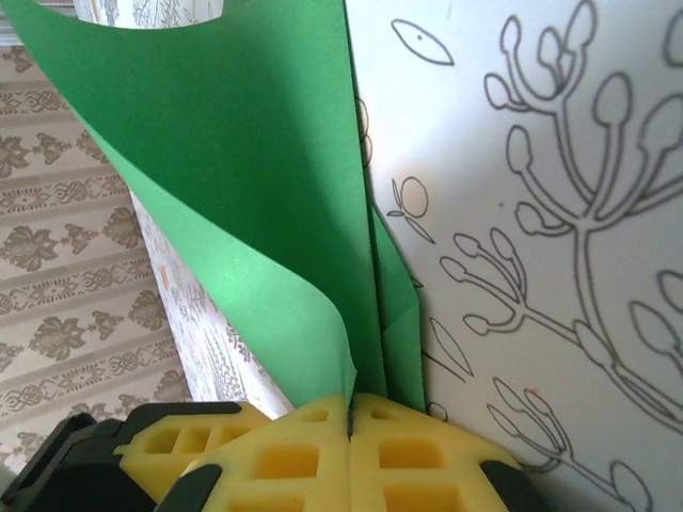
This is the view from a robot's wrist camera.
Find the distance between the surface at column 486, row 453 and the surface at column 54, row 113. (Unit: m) about 0.775 m
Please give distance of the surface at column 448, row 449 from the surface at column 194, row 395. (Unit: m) about 0.644 m
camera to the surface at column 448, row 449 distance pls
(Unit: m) about 0.067 m
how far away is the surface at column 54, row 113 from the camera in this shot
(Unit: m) about 0.631 m
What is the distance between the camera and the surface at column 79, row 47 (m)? about 0.086 m
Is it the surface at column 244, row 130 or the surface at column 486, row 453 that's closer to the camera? the surface at column 486, row 453
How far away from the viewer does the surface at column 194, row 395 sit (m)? about 0.633 m
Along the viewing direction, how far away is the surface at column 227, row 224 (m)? about 0.090 m
